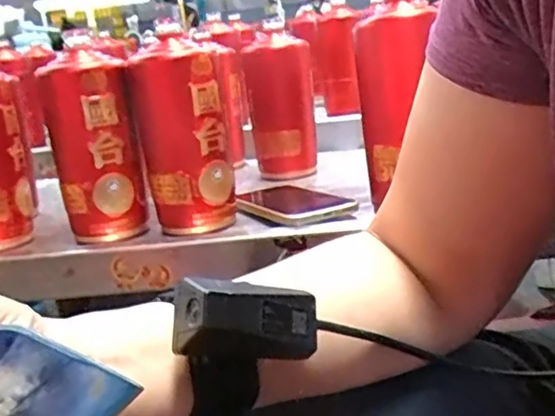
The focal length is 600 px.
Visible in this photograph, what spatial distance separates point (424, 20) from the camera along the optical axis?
0.500 metres

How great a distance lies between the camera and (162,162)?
0.581m

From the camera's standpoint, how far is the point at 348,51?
100.8 centimetres

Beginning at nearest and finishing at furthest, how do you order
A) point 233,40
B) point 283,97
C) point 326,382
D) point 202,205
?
point 326,382, point 202,205, point 283,97, point 233,40

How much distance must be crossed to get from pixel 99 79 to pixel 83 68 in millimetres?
17

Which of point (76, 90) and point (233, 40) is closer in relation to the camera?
point (76, 90)

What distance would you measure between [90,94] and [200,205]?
0.140 m

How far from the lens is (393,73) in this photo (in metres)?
0.503

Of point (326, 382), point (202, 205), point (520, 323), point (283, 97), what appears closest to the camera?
point (326, 382)

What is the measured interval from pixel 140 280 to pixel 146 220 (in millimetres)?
83

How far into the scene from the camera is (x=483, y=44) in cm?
27.9

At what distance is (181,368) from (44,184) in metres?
0.686

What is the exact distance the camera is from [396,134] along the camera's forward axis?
0.503m

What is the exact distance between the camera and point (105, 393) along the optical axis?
0.235 m

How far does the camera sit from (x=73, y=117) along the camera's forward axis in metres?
0.550

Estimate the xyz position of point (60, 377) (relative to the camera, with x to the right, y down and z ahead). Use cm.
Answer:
(-8.2, 6.4, 22.9)

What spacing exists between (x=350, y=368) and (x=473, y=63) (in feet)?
0.560

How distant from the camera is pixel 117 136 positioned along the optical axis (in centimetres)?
55.4

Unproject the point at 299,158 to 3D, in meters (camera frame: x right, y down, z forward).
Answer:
(0.028, -0.062, 0.762)

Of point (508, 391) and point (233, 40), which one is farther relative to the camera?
point (233, 40)

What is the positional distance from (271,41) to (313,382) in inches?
20.75

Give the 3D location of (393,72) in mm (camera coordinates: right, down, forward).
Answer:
(97, -113, 503)

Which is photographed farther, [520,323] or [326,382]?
[520,323]
